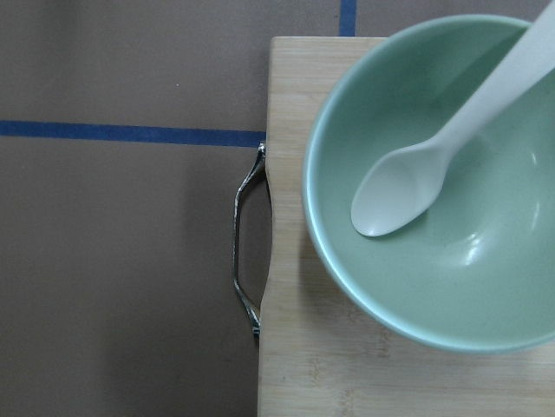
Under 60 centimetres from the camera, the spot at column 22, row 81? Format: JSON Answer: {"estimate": true}
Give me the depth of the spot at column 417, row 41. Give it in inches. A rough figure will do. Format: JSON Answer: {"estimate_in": 7}
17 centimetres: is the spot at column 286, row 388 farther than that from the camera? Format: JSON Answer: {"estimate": true}
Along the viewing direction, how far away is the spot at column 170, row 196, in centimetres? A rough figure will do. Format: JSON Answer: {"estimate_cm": 25}
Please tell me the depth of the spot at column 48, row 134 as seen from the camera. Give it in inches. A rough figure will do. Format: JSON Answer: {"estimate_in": 10}
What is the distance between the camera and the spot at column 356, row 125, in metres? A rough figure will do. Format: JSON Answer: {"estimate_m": 0.19}
